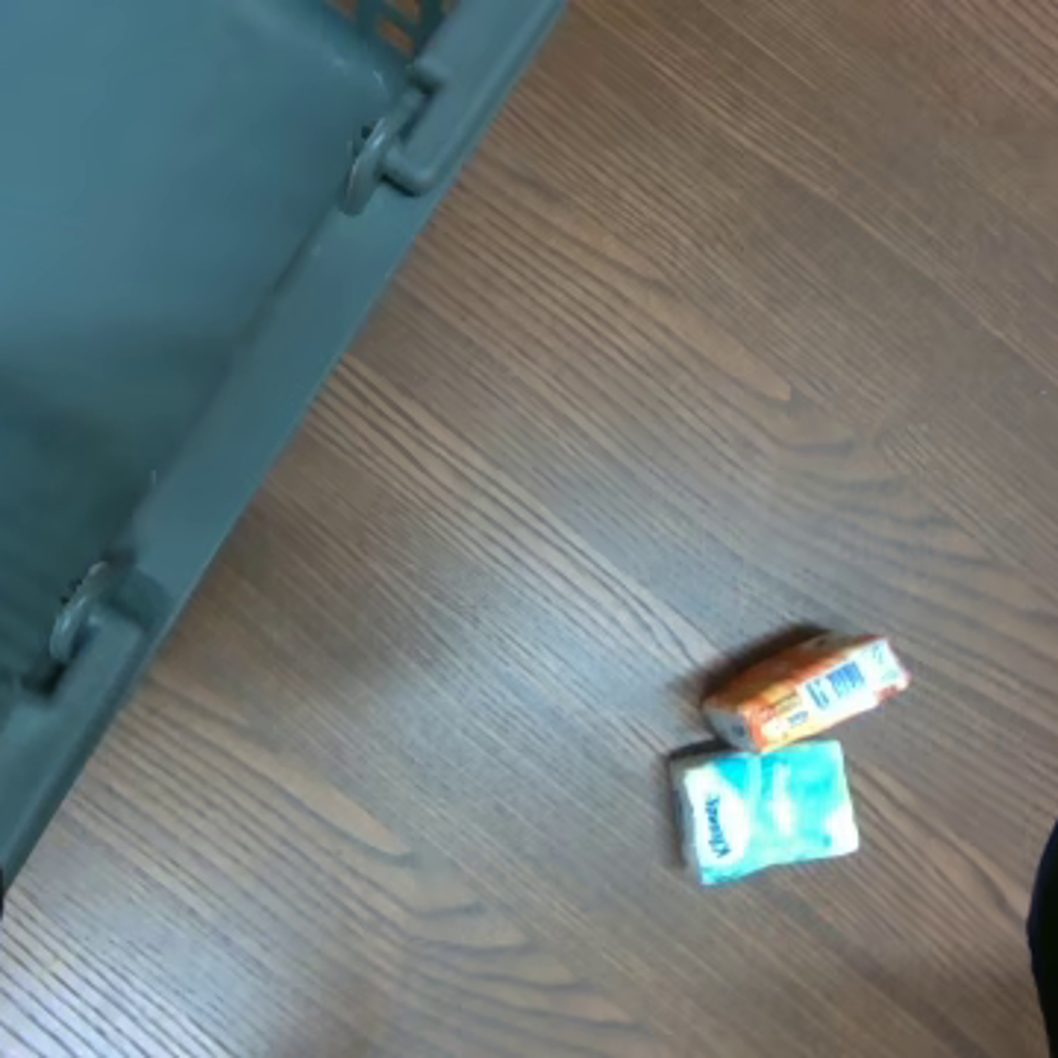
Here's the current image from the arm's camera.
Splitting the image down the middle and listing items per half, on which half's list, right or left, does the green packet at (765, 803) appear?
Right.
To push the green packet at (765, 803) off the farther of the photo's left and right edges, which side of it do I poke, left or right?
Right.
